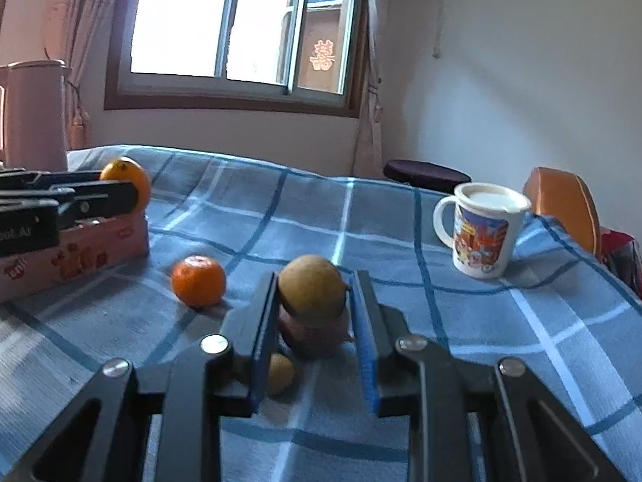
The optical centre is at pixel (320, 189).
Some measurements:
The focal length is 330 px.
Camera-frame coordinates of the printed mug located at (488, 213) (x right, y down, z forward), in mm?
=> 197, 19, 331
